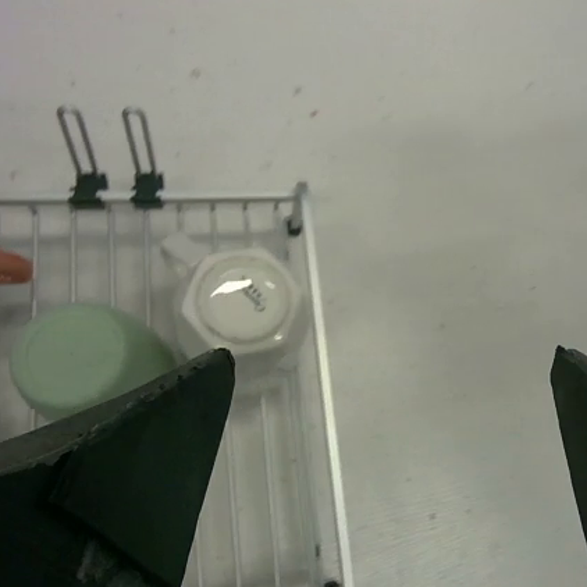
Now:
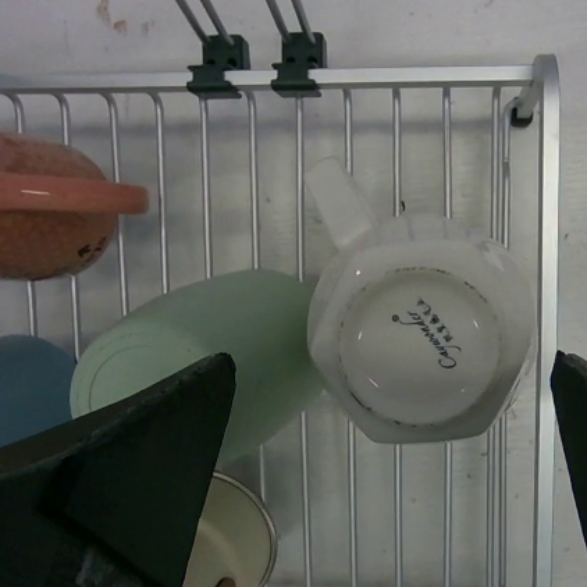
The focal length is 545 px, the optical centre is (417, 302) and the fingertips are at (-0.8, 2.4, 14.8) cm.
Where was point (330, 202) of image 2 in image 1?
[180, 247]
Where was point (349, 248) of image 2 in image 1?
[199, 262]
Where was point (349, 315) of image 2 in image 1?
[204, 285]
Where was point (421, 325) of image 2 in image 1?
[245, 290]
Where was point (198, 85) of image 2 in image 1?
[76, 199]
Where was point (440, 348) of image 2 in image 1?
[256, 301]
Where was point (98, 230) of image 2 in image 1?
out of view
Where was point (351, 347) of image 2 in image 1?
[207, 301]
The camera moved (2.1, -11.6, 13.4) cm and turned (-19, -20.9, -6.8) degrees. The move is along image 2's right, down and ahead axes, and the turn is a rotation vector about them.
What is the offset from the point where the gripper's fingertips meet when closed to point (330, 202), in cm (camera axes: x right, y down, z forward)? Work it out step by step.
In image 1: (180, 247)
Lens distortion: small
Without the rotation = (180, 247) rotated by (19, 20.9, 6.8) degrees = (401, 45)
Disparity in y = 45 - 202 = -157 px
Pixels from centre = 45 - 302 = -257 px
Depth = (focal length * move down - pixels from centre * move ahead) / disparity = (545 * (-11.6) - (-257) * 13.4) / (-157) = (-6322 - (-3443.8)) / (-157) = -2878.2 / (-157) = 18.3 cm
Right of the camera = (x - centre x) * depth / focal length = (330 - 417) * 18.3 / 545 = -2.9 cm
Down from the camera = (y - centre y) * depth / focal length = (202 - 302) * 18.3 / 545 = -3.4 cm
Offset = (right, down, depth) - fingertips = (-2.9, -3.4, 18.3) - (-0.8, 2.4, 14.8) = (-2.1, -5.8, 3.5) cm
Would the fingertips close on that exact spot? no
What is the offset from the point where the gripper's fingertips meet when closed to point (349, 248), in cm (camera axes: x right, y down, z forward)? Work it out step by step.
In image 1: (199, 262)
Lens distortion: small
Without the rotation = (199, 262) rotated by (19, 20.9, 6.8) degrees = (418, 62)
Disparity in y = 62 - 248 = -186 px
Pixels from centre = 62 - 302 = -240 px
Depth = (focal length * move down - pixels from centre * move ahead) / disparity = (545 * (-11.6) - (-240) * 13.4) / (-186) = (-6322 - (-3216)) / (-186) = -3106 / (-186) = 16.7 cm
Right of the camera = (x - centre x) * depth / focal length = (349 - 417) * 16.7 / 545 = -2.1 cm
Down from the camera = (y - centre y) * depth / focal length = (248 - 302) * 16.7 / 545 = -1.7 cm
Offset = (right, down, depth) - fingertips = (-2.1, -1.7, 16.7) - (-0.8, 2.4, 14.8) = (-1.3, -4.1, 1.9) cm
Would the fingertips close on that exact spot? no
